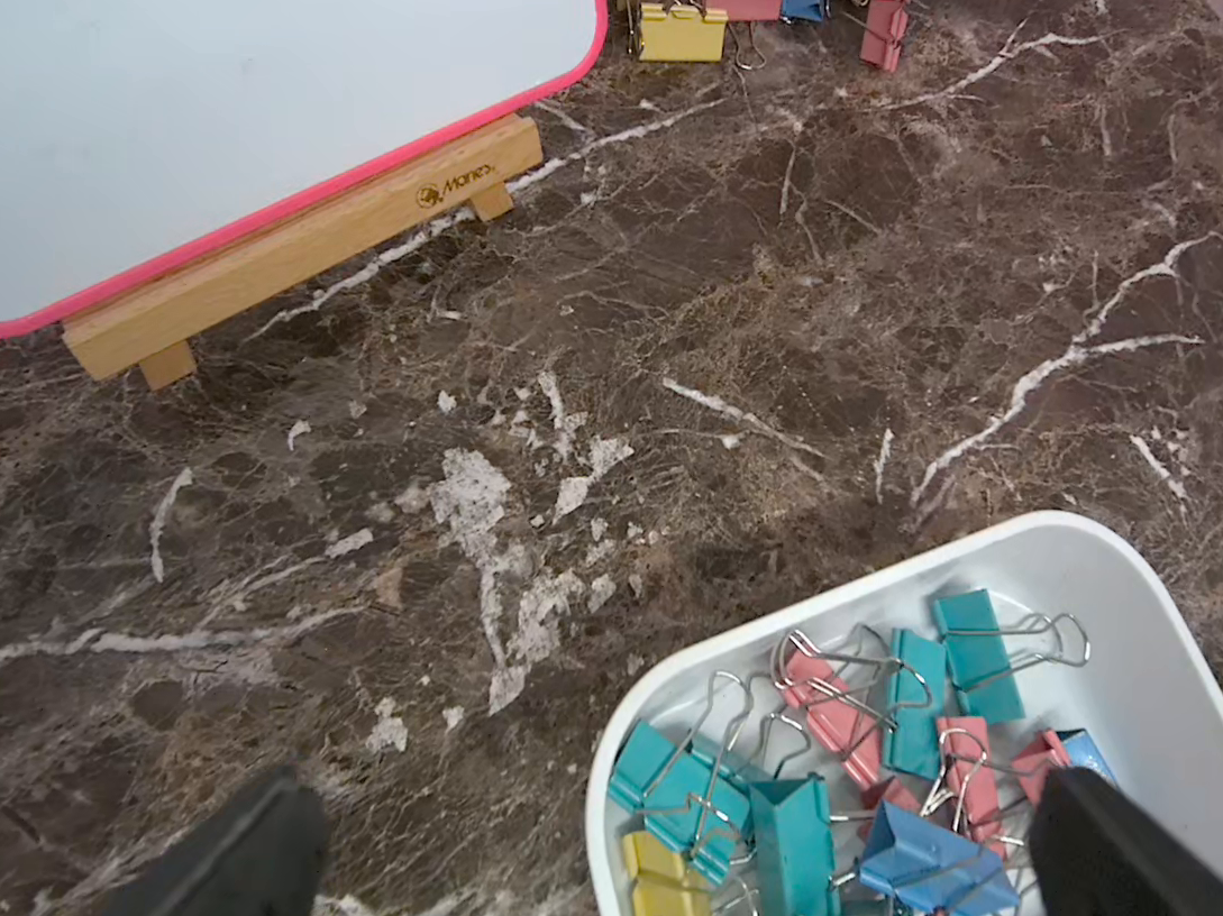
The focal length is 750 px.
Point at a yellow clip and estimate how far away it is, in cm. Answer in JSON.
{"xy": [683, 35], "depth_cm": 42.7}
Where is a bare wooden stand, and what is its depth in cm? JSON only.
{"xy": [136, 330], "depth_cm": 26.7}
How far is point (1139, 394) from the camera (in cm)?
42.1
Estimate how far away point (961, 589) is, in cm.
33.3
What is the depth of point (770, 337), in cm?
38.4
